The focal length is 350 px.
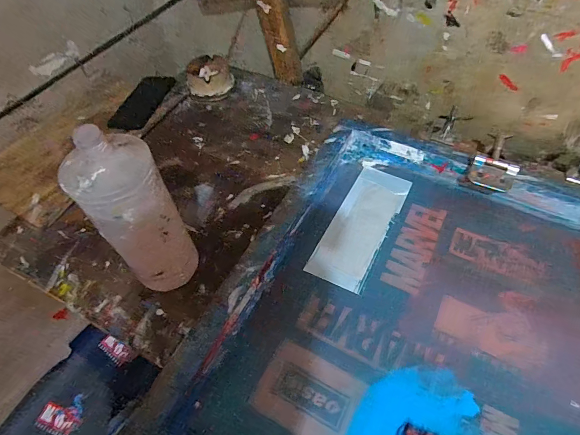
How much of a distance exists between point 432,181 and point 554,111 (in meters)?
0.223

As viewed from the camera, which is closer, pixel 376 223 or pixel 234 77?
pixel 376 223

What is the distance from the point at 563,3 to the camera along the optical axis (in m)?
0.465

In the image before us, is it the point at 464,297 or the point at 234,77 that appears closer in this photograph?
the point at 464,297

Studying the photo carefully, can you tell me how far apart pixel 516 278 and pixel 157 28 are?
0.917m

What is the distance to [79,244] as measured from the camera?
50.3cm

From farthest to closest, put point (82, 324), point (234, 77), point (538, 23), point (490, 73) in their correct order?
point (234, 77) → point (490, 73) → point (538, 23) → point (82, 324)

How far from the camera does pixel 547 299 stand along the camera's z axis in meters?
0.449

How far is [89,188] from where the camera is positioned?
1.007 feet

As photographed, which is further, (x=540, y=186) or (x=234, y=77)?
(x=234, y=77)

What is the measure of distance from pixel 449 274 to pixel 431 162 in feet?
0.620

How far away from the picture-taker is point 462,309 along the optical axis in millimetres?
439

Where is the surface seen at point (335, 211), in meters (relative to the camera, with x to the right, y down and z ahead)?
(0.069, -0.009, 0.534)

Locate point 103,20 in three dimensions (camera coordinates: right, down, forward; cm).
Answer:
(-41.9, -44.1, 79.1)

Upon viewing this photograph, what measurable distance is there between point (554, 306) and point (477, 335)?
0.114m

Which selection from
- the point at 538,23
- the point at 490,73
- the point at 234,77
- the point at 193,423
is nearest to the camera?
the point at 193,423

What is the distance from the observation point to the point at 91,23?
2.551 feet

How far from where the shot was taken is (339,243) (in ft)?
1.638

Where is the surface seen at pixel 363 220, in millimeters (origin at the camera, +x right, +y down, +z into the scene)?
(110, 5, 524)

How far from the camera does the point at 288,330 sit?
1.386 feet

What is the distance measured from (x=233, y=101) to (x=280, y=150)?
0.173 metres

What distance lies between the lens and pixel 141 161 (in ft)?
1.092

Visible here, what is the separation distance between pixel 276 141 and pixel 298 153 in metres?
0.052
